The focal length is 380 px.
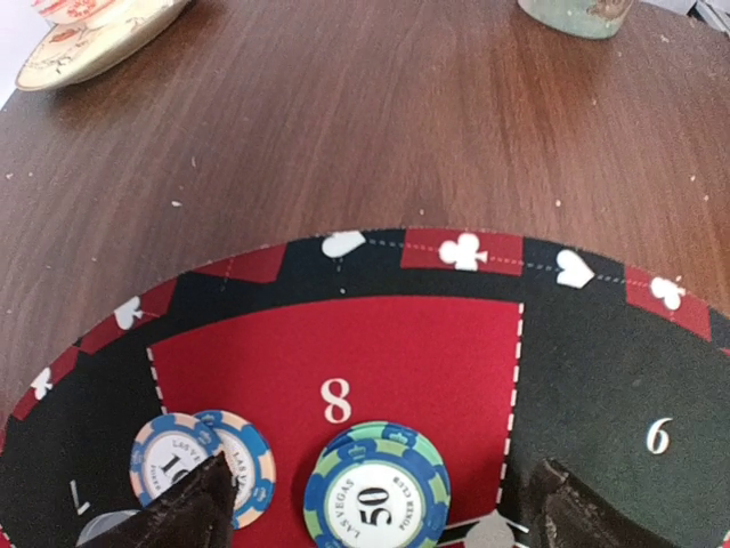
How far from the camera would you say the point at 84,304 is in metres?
0.14

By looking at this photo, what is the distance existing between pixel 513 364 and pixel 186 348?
0.365ft

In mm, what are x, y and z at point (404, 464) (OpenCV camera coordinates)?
(8, 49, 97)

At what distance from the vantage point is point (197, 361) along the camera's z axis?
12.2 centimetres

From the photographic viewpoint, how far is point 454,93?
164 millimetres

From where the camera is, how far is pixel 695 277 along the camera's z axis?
121 mm

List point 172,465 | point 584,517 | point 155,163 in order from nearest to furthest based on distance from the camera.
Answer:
point 584,517 < point 172,465 < point 155,163

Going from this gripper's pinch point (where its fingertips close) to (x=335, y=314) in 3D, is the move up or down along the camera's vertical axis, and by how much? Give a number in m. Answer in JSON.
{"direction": "up", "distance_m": 0.043}

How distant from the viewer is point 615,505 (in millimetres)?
93

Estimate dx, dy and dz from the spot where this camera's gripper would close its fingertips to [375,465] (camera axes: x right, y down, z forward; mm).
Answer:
(-1, -4, 5)

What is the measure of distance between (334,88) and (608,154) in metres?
0.13

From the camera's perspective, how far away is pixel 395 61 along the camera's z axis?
17.6 cm

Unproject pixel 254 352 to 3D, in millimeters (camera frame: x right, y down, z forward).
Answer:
(-40, 22, 122)

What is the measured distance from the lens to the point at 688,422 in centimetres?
9.9

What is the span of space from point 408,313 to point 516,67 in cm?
14.6

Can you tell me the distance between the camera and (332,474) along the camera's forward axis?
0.10m

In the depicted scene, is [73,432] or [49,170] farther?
[49,170]

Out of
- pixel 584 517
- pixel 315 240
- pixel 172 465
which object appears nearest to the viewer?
pixel 584 517

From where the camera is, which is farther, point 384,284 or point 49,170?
point 49,170

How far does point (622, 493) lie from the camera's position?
9.4 centimetres

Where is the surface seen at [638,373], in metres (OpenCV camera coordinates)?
(0.090, 0.030, 0.108)

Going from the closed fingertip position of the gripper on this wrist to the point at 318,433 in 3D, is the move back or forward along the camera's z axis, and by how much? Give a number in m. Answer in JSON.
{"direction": "forward", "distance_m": 0.018}

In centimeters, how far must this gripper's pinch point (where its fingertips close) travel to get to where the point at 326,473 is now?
1.5

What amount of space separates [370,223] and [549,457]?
101mm

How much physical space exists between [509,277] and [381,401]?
0.06 m

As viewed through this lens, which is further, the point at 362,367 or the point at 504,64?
the point at 504,64

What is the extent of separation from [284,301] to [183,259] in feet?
0.17
